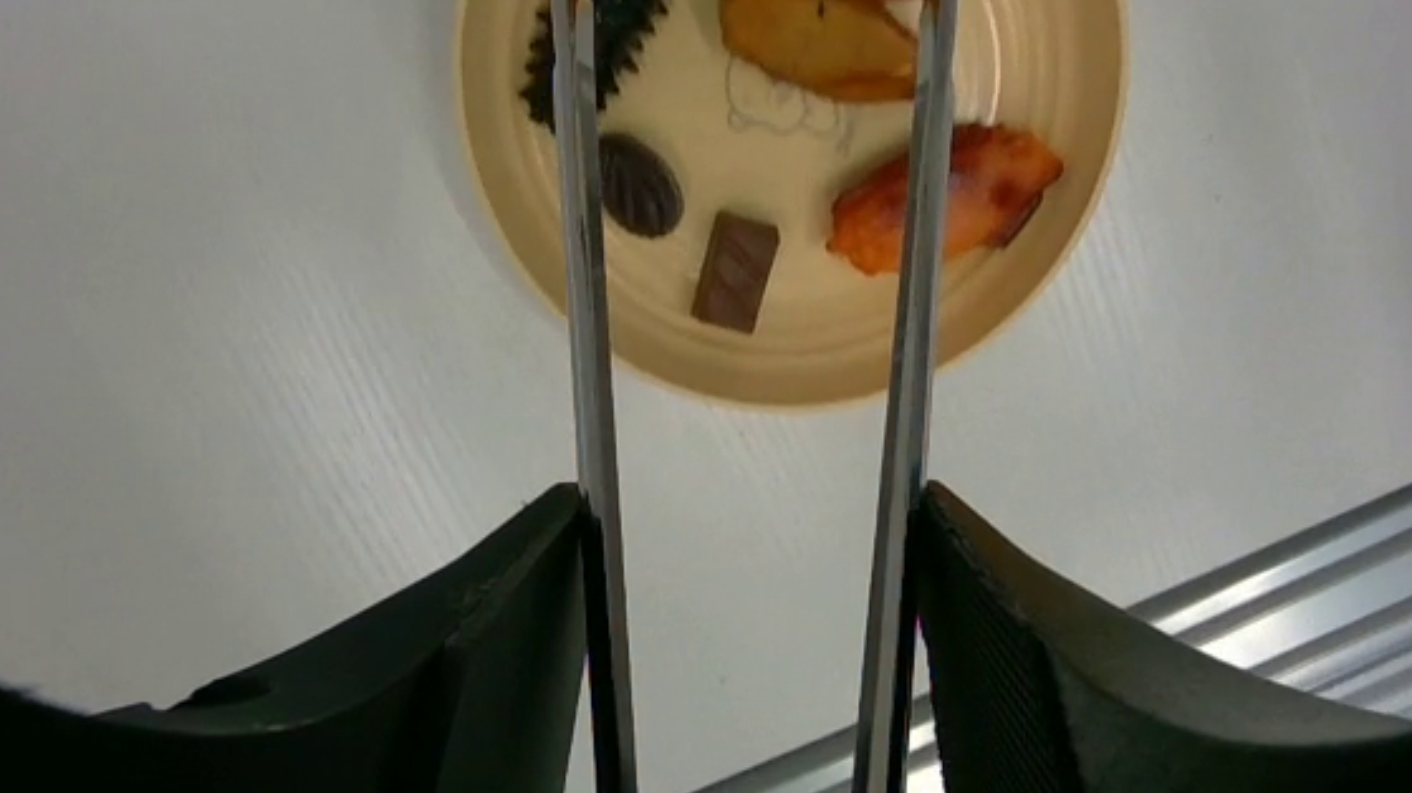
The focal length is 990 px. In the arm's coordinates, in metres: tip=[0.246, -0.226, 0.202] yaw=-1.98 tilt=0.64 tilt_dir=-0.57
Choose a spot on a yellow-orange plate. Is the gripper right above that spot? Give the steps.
Yellow-orange plate: pixel (1077, 49)
Where the gripper would land: (689, 307)
Error right in the picture: about 0.123 m
Error up in the picture: about 0.079 m
Picture right, in the arm's axes = (cos(yaw), sin(yaw)) = (cos(-1.98), sin(-1.98)) = (-0.398, -0.917)
Picture up, in the arm's axes = (-sin(yaw), cos(yaw)) = (0.917, -0.398)
Move = error right * picture right + error up * picture up = 0.123 * (-0.398, -0.917) + 0.079 * (0.917, -0.398) = (0.023, -0.144) m
Target = tip + move = (0.246, -0.226) + (0.023, -0.144) = (0.269, -0.370) m
Distance to move = sqrt(0.023^2 + (-0.144)^2) = 0.146 m
Lined up (within 0.02 m)? 0.146 >= 0.02, so no
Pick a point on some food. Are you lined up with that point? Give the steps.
Food: pixel (817, 11)
Where the gripper would land: (689, 307)
Error right in the picture: about 0.039 m
Error up in the picture: about 0.089 m
Picture right, in the arm's axes = (cos(yaw), sin(yaw)) = (cos(-1.98), sin(-1.98)) = (-0.398, -0.917)
Picture up, in the arm's axes = (-sin(yaw), cos(yaw)) = (0.917, -0.398)
Move = error right * picture right + error up * picture up = 0.039 * (-0.398, -0.917) + 0.089 * (0.917, -0.398) = (0.066, -0.071) m
Target = tip + move = (0.246, -0.226) + (0.066, -0.071) = (0.312, -0.297) m
Distance to move = sqrt(0.066^2 + (-0.071)^2) = 0.097 m
Lined up (within 0.02 m)? 0.097 >= 0.02, so no
